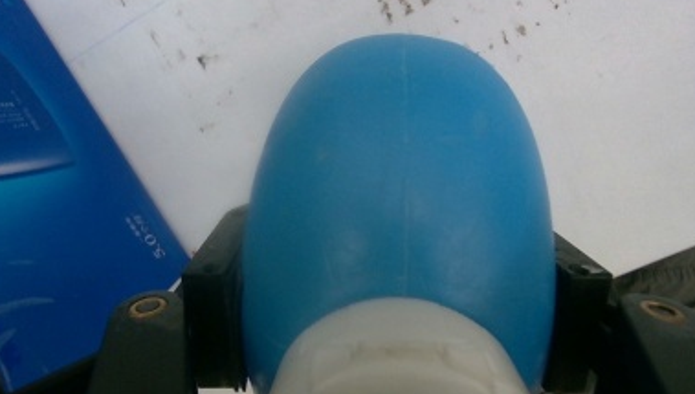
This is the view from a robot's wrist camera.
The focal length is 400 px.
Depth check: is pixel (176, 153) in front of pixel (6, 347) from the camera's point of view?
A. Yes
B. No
B
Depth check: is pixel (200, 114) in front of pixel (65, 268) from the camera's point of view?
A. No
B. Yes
A
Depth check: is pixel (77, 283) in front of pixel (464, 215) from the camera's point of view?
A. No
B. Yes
A
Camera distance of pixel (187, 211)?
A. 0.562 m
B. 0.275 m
B
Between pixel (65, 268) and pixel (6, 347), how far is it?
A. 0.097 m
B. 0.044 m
B
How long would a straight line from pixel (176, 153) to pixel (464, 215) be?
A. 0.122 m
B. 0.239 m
B
